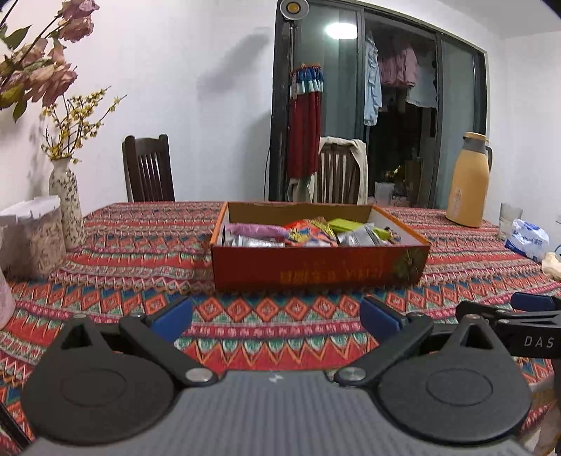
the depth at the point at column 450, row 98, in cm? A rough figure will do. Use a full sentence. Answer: Seen from the camera, the point at column 450, row 98 lies at a depth of 197 cm.
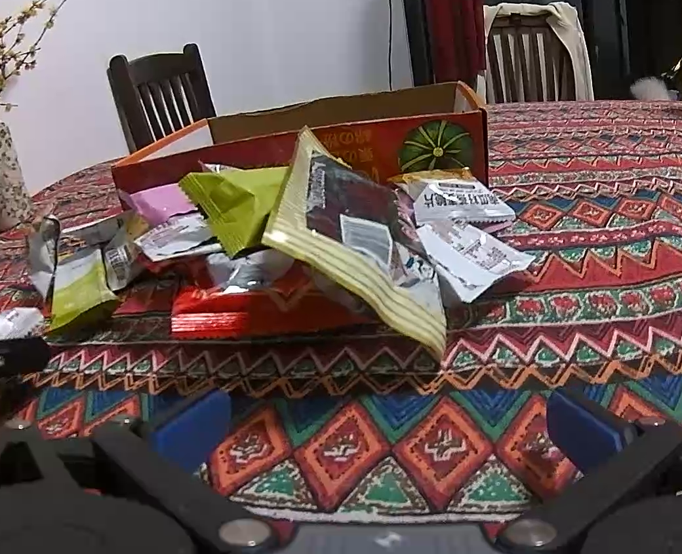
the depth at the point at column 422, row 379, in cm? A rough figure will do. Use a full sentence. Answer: Seen from the camera, the point at column 422, row 379 lies at a depth of 20 cm.
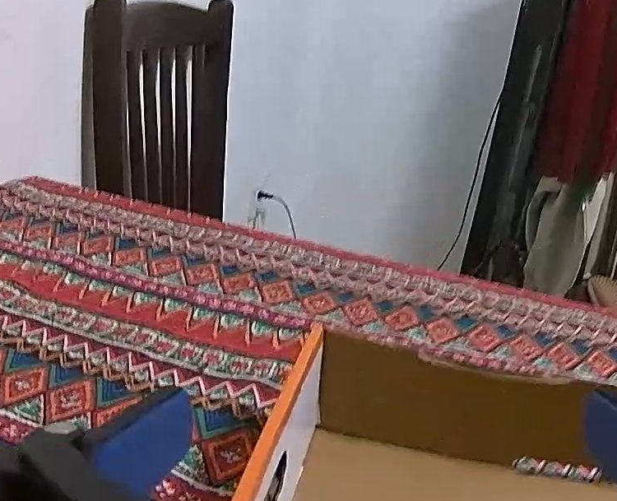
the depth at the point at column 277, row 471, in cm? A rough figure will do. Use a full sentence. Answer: Seen from the camera, the point at column 277, row 471 lies at a depth of 28 cm.
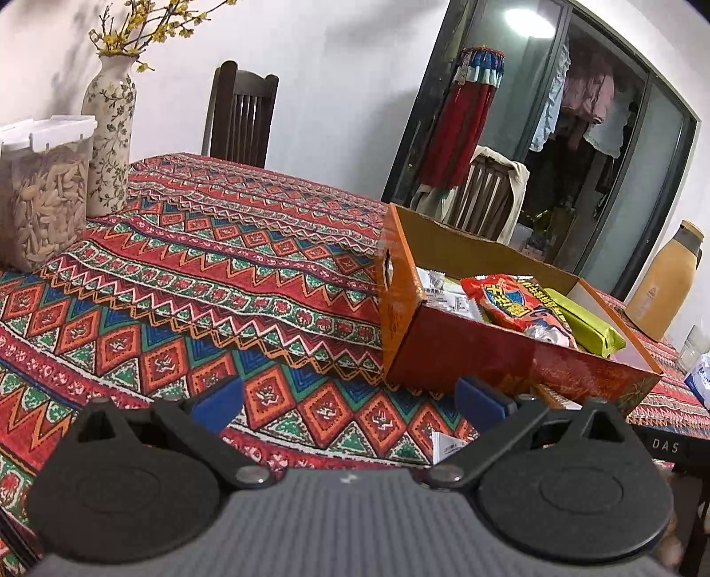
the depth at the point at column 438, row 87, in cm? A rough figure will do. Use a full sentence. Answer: Seen from the camera, the point at column 438, row 87 lies at a depth of 144 cm.
